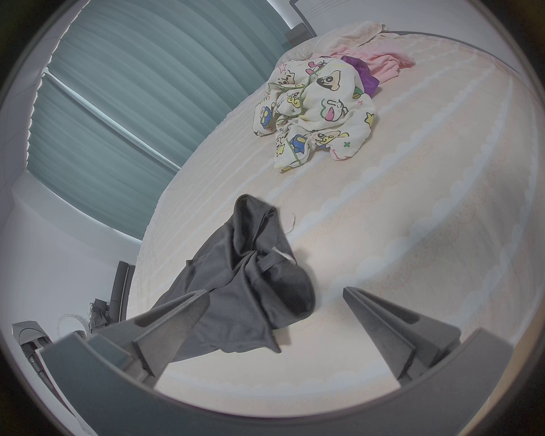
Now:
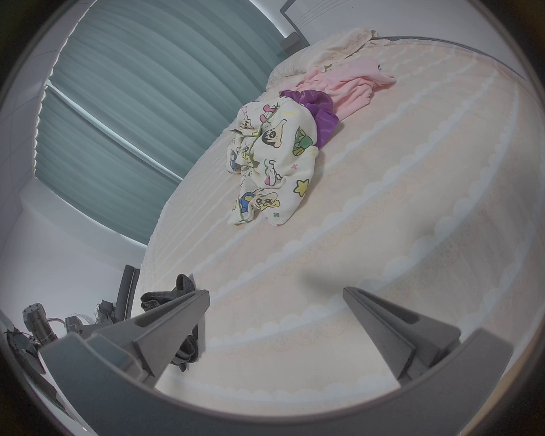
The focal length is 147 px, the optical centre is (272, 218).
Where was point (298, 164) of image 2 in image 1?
[363, 101]
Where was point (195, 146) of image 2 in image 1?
[195, 133]
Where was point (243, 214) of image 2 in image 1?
[296, 154]
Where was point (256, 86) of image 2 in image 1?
[260, 74]
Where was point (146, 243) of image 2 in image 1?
[141, 236]
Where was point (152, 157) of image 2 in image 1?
[149, 145]
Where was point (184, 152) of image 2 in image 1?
[183, 140]
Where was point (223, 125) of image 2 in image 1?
[225, 111]
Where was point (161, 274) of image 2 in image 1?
[165, 257]
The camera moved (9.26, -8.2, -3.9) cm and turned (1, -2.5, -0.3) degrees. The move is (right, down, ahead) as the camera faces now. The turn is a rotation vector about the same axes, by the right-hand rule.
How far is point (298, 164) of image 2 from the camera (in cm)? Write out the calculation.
Match in image 1: (363, 101)
Lens distortion: too large to triangulate
Estimated depth ≈ 17.8 cm
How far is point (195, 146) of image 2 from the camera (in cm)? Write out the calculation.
Match in image 1: (195, 133)
Lens distortion: too large to triangulate
Estimated depth ≈ 134.0 cm
